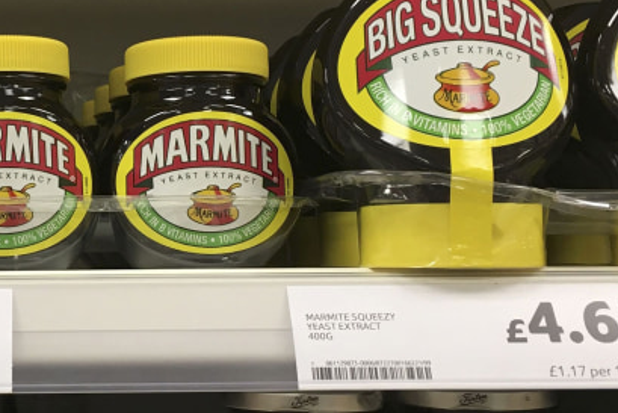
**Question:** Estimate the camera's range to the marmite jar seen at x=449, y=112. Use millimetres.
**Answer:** The depth is 563 millimeters.

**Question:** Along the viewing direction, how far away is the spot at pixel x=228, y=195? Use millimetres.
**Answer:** I'd say 587 millimeters.

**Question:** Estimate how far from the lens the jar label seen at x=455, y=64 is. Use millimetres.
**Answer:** Close to 567 millimeters.

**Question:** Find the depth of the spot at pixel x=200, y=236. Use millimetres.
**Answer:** It's roughly 586 millimeters from the lens.

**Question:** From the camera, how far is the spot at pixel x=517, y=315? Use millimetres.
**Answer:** Roughly 544 millimeters from the viewpoint.

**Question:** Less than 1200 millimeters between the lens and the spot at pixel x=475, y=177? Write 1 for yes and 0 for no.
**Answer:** 1

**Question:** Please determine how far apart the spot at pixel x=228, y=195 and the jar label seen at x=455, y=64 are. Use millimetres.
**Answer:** My estimate is 109 millimeters.

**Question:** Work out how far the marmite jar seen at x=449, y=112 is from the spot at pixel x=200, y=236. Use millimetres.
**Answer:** Just about 116 millimeters.

